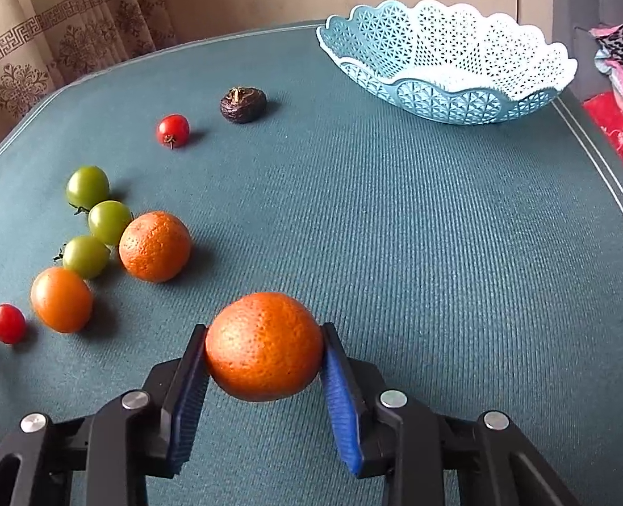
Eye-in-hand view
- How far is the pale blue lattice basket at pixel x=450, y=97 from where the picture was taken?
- 0.179 m or so.
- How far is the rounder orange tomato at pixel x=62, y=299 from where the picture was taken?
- 0.148 m or so.
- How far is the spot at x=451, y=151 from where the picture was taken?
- 0.220 m or so.
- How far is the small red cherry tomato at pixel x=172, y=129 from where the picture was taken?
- 0.257 m or so.
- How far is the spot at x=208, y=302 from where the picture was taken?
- 0.173 m or so.
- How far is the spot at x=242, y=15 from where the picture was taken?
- 1.196 m or so.
